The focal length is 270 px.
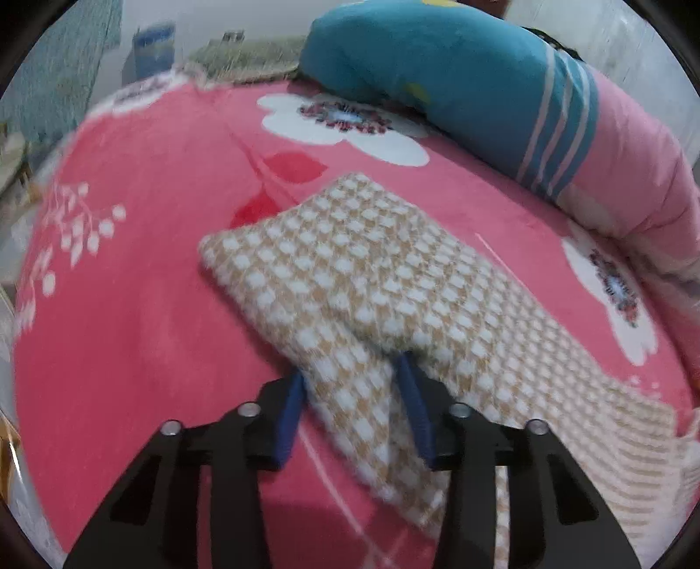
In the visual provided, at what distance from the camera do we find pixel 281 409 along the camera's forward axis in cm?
8.1

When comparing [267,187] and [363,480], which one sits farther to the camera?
[267,187]

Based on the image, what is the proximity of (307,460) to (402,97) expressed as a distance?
43.1cm

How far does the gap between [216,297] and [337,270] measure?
0.199ft

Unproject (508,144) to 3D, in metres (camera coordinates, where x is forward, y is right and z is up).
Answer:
(0.265, 0.205, 0.194)

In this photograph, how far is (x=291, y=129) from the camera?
0.232m

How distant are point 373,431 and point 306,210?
124 mm

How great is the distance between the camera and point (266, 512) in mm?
71

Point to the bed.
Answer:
(131, 328)

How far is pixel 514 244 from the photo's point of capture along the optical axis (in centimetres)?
20.0

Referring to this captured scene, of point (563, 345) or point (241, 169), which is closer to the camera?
point (563, 345)

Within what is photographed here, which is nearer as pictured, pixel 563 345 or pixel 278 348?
pixel 278 348

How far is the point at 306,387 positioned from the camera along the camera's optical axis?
4.02 inches

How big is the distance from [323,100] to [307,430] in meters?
0.398

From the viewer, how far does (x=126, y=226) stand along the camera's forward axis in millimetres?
128

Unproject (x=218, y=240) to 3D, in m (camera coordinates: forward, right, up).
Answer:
(0.123, -0.068, 0.027)

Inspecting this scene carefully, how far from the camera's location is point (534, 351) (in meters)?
0.130

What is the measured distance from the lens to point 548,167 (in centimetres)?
25.2
